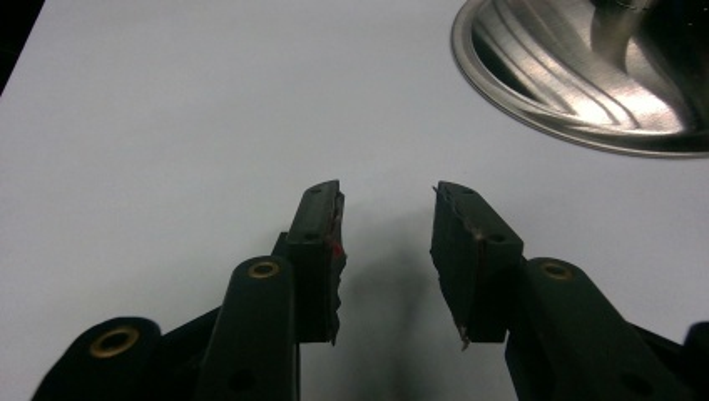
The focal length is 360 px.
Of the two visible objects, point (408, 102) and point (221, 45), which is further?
point (221, 45)

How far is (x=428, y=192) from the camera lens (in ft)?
0.435

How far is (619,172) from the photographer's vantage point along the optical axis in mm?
128

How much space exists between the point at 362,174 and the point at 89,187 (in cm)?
11.5

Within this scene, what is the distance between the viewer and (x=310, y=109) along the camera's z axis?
165 mm

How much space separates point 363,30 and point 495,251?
165 mm

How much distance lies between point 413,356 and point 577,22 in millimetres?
171

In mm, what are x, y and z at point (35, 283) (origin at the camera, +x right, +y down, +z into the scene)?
(-113, 29, 128)

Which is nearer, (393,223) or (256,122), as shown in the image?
(393,223)

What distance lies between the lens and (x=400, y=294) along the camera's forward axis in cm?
11.2

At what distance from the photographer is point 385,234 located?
0.124 metres

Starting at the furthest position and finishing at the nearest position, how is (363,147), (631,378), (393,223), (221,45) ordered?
(221,45) → (363,147) → (393,223) → (631,378)

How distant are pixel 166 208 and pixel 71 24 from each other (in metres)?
0.190

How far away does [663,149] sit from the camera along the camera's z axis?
12.9cm

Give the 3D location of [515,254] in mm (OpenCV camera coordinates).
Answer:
(30, 10, 67)

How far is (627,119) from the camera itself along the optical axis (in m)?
0.137

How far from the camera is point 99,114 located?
17.9 cm

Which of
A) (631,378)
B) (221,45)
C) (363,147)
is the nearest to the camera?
(631,378)

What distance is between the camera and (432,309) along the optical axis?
10.8 centimetres

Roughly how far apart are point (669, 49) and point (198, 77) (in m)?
0.219

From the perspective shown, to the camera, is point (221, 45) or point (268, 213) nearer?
point (268, 213)

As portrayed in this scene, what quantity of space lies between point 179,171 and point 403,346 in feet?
0.372

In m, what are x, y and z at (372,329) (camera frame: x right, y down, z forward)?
(0.005, 0.038, 0.107)
